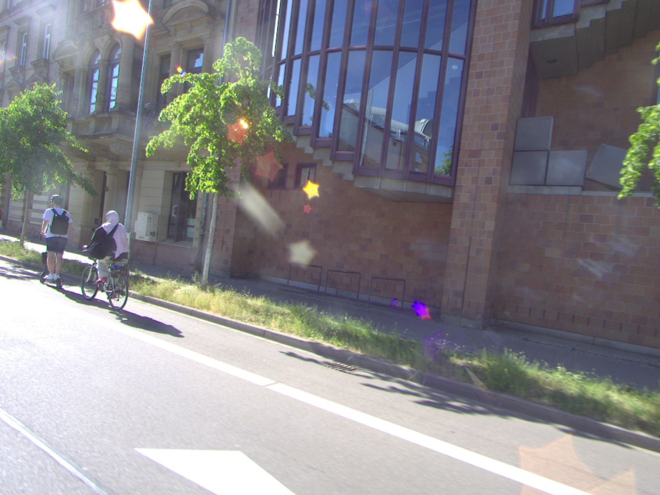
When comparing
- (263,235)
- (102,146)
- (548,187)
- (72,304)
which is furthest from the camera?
(102,146)

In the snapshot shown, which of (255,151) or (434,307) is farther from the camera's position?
(434,307)

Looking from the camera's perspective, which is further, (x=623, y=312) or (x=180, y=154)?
(x=180, y=154)

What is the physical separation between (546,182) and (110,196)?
16532 millimetres

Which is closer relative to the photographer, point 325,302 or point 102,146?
point 325,302

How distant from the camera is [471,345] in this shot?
7.46m

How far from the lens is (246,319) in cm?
804

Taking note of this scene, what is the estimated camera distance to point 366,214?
12161mm

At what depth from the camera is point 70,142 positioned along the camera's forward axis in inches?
606

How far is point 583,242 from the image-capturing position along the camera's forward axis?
8.93 m

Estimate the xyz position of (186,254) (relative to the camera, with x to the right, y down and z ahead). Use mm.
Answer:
(-5081, 252, 14719)

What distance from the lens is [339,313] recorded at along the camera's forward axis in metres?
9.56

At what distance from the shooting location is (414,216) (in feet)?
37.1

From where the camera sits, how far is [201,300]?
29.0ft

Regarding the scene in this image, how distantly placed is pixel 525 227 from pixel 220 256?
9.64 meters

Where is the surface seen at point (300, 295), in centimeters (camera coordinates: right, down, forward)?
(-82, 135, 1173)

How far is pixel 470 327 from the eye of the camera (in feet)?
30.3

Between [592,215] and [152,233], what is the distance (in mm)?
14257

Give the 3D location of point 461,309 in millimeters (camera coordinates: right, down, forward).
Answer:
(3100, 1397, 9388)

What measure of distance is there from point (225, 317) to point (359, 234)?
17.6ft

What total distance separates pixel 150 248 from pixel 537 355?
13.8 meters

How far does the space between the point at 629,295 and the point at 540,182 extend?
3.06 metres

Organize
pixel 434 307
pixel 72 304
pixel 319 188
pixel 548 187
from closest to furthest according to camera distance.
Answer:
pixel 72 304, pixel 548 187, pixel 434 307, pixel 319 188
